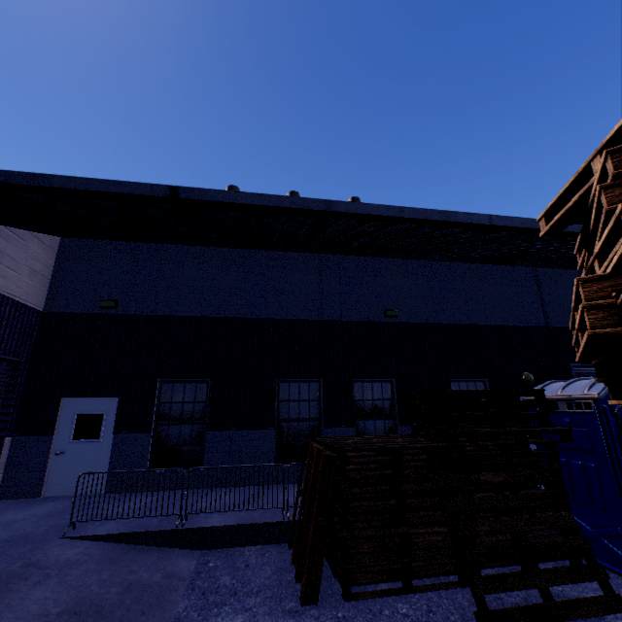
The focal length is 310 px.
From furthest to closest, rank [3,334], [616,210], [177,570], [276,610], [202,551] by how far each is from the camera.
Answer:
[3,334] → [202,551] → [177,570] → [276,610] → [616,210]

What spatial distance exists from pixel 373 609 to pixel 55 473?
8766 millimetres

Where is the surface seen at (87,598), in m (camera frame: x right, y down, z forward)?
(-2.95, 3.80, 4.11)

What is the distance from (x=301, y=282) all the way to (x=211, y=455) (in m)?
6.11

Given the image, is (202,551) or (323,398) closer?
(202,551)

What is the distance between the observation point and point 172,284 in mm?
10219

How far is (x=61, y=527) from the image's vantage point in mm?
6035

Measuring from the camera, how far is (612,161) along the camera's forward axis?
7.16 ft

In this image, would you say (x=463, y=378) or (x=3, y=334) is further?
(x=463, y=378)

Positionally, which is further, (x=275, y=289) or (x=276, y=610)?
(x=275, y=289)

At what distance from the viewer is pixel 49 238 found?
9516mm

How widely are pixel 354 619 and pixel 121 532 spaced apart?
14.6 ft

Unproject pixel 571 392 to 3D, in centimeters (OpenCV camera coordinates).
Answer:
(472, 147, 562)

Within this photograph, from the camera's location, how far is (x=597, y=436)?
5.17 metres

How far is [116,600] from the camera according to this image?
13.6 ft

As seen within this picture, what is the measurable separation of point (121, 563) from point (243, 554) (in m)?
1.97

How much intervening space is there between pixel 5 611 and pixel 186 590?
207cm

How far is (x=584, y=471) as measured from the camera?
538 cm

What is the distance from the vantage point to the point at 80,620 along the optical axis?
3715 millimetres

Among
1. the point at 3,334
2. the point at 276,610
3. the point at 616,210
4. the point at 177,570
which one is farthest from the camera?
the point at 3,334

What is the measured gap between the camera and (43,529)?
5.95 m

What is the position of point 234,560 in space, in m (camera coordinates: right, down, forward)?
(-1.34, 4.36, 5.45)

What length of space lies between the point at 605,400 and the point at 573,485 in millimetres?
1660
